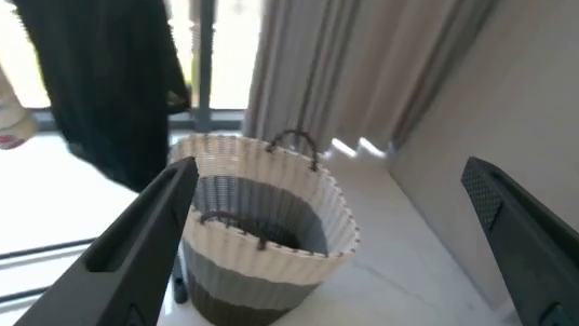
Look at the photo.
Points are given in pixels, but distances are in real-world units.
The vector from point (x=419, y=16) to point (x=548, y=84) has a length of 0.54 metres.
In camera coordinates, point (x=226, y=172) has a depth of 1.03 metres.
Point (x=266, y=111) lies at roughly 1.44 metres from the camera.
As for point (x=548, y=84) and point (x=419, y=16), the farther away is point (x=419, y=16).
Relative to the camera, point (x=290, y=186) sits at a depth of 1.02 metres.
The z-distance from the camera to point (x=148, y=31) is 0.56 metres.
